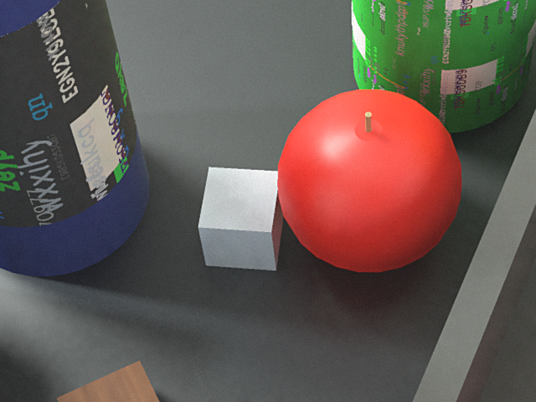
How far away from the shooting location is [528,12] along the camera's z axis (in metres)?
0.57

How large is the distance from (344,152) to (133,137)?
0.10 metres

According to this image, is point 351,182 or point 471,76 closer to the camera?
point 351,182

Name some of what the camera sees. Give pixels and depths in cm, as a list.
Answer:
- block (241,219): 56.5 cm

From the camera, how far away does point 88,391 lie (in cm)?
53.4

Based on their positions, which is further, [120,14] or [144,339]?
[120,14]

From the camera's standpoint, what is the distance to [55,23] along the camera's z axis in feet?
1.56

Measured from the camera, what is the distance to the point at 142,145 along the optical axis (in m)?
0.63

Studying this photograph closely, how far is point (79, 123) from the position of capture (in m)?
0.52

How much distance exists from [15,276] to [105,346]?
2.19 inches

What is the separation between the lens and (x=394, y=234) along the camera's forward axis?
53.5 centimetres

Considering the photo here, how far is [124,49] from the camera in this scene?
2.174 feet

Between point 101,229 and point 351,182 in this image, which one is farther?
point 101,229

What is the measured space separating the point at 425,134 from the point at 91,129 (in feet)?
0.43

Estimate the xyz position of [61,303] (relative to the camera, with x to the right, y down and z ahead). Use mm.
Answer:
(-89, 44, 584)

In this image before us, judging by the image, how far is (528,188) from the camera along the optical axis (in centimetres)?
51.1

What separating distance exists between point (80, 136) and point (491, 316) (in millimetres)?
173

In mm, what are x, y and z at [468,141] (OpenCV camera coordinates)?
(92, -27, 617)
